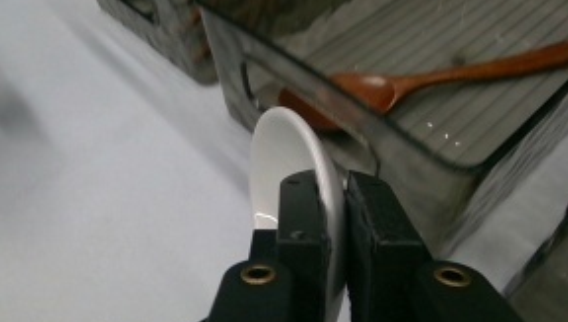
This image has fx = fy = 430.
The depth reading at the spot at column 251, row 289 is 6.1 centimetres.
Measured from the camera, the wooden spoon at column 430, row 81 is 24.8 centimetres away.
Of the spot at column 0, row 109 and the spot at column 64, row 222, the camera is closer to the spot at column 64, row 222.
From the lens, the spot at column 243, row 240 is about 20.5 centimetres away.
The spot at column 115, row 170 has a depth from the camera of 24.2 centimetres.
